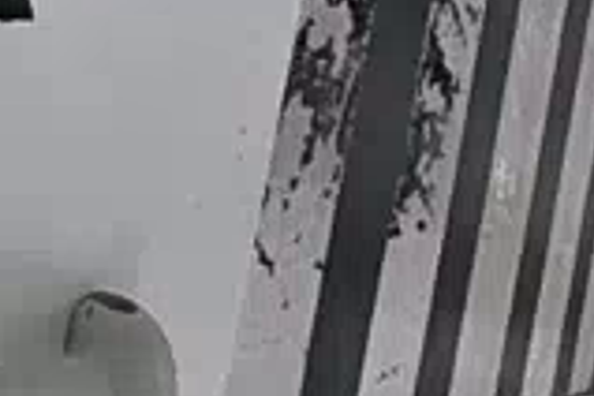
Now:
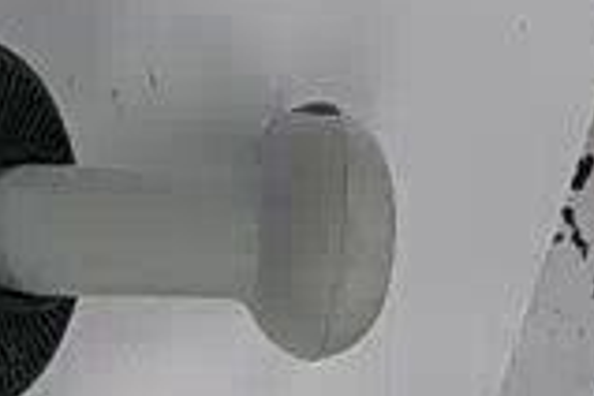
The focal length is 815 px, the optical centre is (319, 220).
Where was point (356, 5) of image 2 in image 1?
[89, 194]
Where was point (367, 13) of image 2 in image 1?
[98, 197]
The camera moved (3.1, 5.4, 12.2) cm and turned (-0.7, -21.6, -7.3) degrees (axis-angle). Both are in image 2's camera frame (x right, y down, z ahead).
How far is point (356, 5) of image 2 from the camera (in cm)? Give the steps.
Match in image 1: (89, 194)
Lens distortion: small
Without the rotation = (89, 194) rotated by (0.7, 21.6, 7.3) degrees = (407, 176)
Disparity in y = 176 - 5 = 171 px
Pixels from centre = 176 - 220 = -44 px
Depth = (focal length · move down - pixels from centre · move ahead) / disparity = (815 · 5.4 - (-44) · 12.2) / 171 = (4401 - (-536.8)) / 171 = 4937.8 / 171 = 28.9 cm
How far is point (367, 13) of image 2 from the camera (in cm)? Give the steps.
Match in image 1: (98, 197)
Lens distortion: small
Without the rotation = (98, 197) rotated by (0.7, 21.6, 7.3) degrees = (415, 180)
Disparity in y = 180 - 13 = 167 px
Pixels from centre = 180 - 220 = -40 px
Depth = (focal length · move down - pixels from centre · move ahead) / disparity = (815 · 5.4 - (-40) · 12.2) / 167 = (4401 - (-488)) / 167 = 4889 / 167 = 29.3 cm
